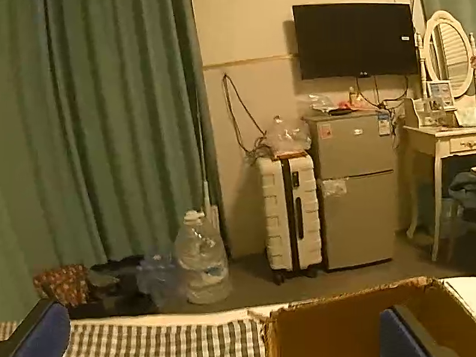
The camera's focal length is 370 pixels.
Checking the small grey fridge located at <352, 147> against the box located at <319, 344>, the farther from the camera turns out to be the small grey fridge.
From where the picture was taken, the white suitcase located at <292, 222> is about 178 centimeters away.
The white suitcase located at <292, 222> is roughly 26 centimeters across.
